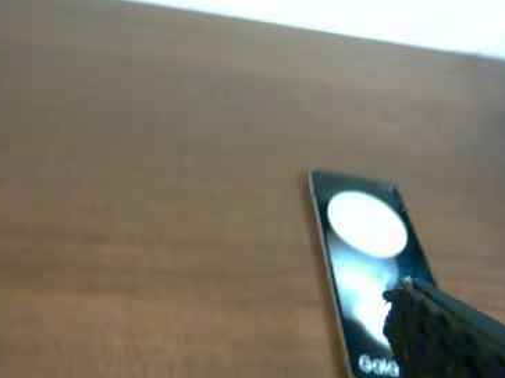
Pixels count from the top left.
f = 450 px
[request] from the fingertips, is the phone at <365, 271> under 490 mm away
[reply] Yes
